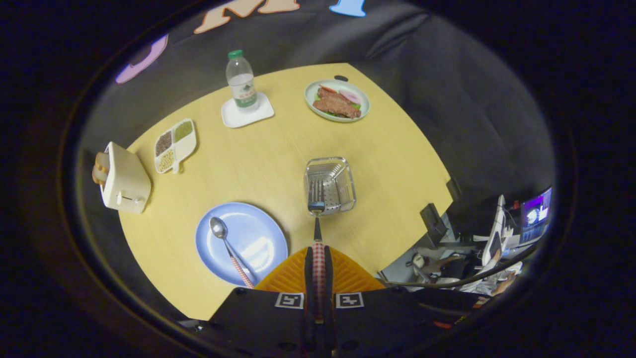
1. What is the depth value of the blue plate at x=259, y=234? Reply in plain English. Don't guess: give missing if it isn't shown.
The blue plate at x=259, y=234 has a depth from the camera of 31 cm.
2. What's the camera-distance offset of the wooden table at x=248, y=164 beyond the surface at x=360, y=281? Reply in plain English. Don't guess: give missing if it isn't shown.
Compared with the surface at x=360, y=281, the wooden table at x=248, y=164 is farther from the lens by 27 cm.
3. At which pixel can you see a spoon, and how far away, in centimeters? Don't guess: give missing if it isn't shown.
x=226, y=243, 29 cm
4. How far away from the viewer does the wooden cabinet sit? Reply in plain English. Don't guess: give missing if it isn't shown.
missing
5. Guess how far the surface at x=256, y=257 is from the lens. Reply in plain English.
From the lens, the surface at x=256, y=257 is about 29 cm away.
